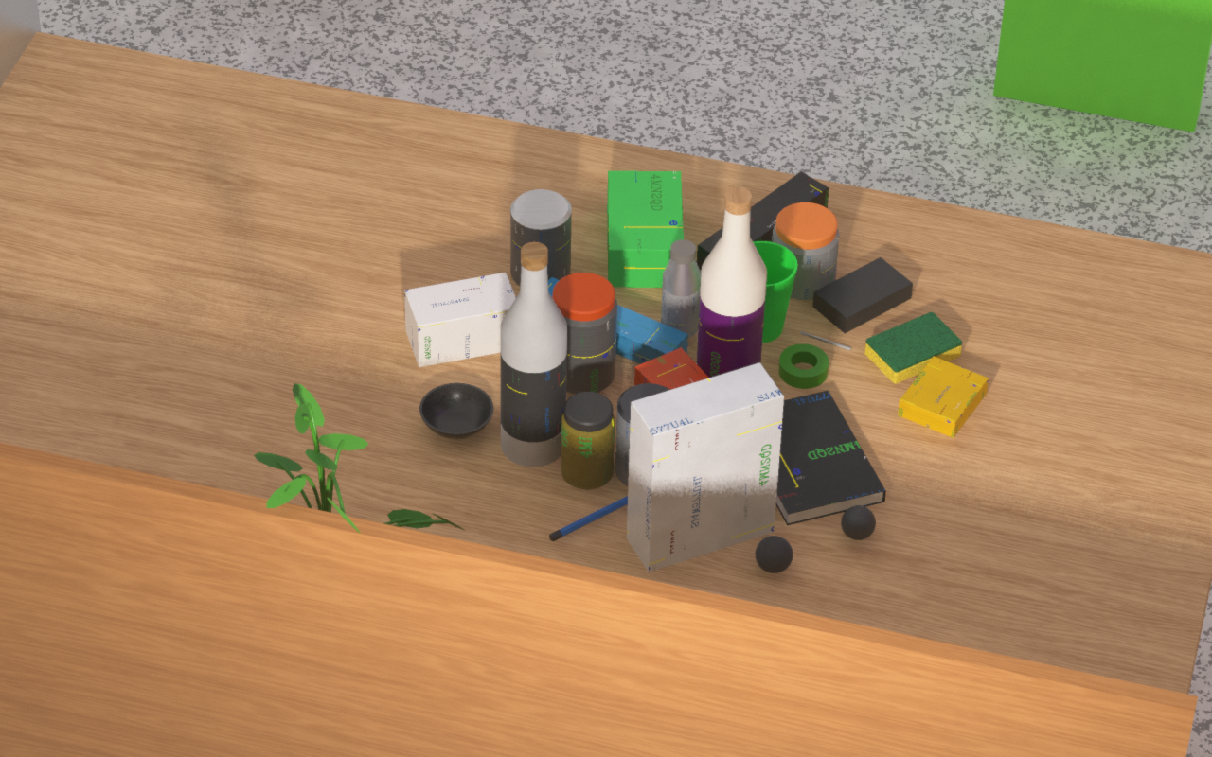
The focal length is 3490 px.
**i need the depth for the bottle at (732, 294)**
401 cm

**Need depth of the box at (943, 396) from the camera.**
412 cm

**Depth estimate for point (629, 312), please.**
421 cm

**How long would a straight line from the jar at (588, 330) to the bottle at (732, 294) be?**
18 cm

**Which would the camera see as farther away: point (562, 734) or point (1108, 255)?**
point (1108, 255)

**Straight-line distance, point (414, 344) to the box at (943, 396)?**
63 cm

